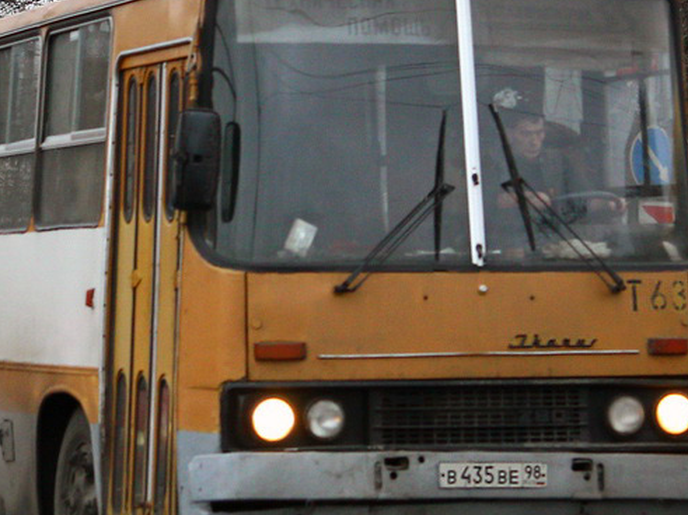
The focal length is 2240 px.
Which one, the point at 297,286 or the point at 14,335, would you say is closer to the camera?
the point at 297,286

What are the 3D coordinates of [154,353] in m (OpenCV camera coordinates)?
(-0.75, 0.38, 8.92)

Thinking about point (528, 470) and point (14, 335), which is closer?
point (528, 470)

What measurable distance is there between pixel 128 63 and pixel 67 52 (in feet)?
2.99

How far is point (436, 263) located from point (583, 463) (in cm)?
96

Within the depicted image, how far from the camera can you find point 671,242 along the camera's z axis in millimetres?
9054

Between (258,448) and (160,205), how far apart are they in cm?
118

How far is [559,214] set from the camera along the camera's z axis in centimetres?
886

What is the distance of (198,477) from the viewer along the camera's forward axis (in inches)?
331

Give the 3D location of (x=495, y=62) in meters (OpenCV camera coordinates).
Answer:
(0.60, -0.78, 8.93)

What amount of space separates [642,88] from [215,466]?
238 centimetres

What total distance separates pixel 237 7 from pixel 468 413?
5.99 feet

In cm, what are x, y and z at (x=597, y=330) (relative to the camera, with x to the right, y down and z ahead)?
(99, 29, 881)

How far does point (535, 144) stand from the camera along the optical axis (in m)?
8.86

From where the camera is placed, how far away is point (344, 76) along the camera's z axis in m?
8.76

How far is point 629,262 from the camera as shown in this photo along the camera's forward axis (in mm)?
8920

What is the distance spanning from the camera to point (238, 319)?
8443mm

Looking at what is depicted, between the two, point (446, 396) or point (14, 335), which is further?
point (14, 335)

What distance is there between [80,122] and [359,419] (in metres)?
2.36

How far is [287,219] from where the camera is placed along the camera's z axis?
8575mm

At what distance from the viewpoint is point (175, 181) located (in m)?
8.43
